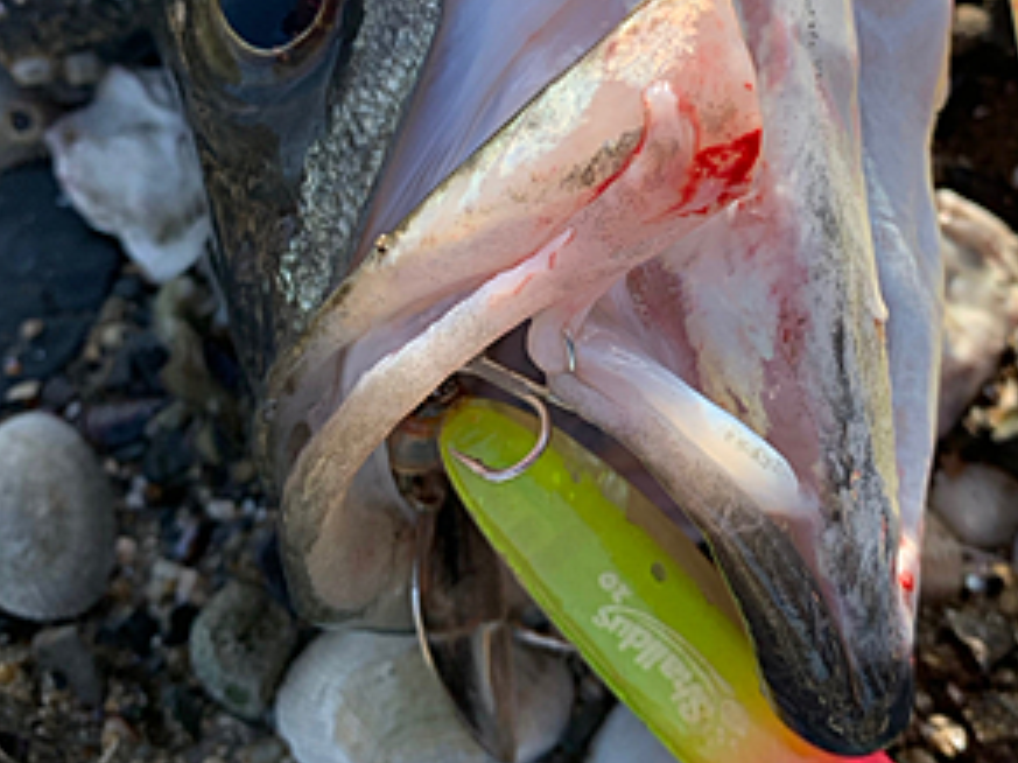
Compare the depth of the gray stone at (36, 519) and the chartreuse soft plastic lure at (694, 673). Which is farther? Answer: the gray stone
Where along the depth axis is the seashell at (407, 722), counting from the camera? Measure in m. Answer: 0.224 m
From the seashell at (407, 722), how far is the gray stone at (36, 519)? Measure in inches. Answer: 2.3 in
